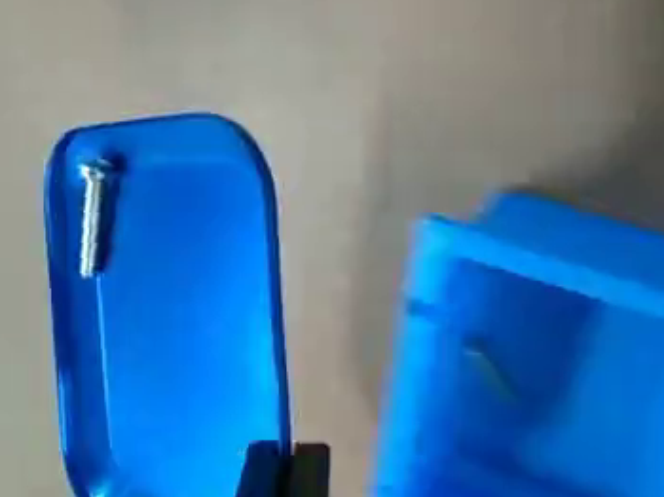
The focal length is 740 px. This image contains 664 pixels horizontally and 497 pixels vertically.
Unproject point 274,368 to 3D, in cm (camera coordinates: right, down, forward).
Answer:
(-1.3, 2.7, 16.7)

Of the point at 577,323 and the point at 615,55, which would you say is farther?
the point at 577,323

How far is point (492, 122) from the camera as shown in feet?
0.998

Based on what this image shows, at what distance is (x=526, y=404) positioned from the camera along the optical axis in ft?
1.137

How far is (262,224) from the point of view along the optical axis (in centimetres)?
16.1

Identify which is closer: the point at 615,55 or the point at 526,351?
the point at 615,55

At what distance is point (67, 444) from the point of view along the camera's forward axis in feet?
0.625

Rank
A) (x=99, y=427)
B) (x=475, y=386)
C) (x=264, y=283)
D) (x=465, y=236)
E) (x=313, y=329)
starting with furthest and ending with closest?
(x=313, y=329) → (x=475, y=386) → (x=465, y=236) → (x=99, y=427) → (x=264, y=283)

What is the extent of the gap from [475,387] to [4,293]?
33.4cm

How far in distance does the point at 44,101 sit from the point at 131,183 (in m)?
0.283

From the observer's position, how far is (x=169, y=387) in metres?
0.181

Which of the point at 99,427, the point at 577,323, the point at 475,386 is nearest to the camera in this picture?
the point at 99,427

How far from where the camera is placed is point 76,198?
0.180 metres

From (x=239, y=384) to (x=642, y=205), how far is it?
191 mm

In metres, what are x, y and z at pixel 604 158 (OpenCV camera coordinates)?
(0.108, -0.036, 0.288)

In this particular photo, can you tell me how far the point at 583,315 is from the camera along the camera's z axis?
31.6 cm

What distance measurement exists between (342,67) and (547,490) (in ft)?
0.727

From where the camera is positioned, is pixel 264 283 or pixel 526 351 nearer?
pixel 264 283

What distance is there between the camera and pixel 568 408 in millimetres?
337

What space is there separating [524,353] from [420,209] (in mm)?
81

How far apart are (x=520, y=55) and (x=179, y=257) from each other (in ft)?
0.584

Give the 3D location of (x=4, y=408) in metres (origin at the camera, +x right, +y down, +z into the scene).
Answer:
(-0.248, 0.121, 0.561)

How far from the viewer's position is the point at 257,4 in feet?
1.097
